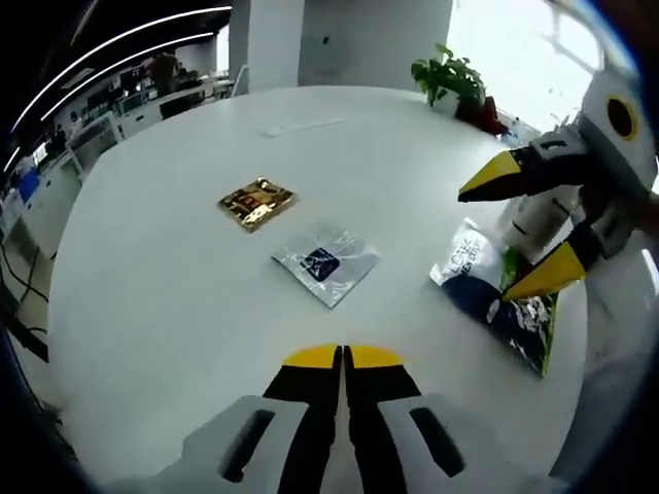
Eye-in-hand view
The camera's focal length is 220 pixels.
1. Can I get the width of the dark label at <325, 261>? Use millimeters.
About 24 mm.
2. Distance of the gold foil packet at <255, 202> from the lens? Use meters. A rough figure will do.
About 0.20 m.
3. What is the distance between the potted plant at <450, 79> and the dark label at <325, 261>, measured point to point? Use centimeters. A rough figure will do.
About 97 cm.
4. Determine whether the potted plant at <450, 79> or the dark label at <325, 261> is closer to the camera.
The dark label.
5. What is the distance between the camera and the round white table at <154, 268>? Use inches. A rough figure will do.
About 6 in.
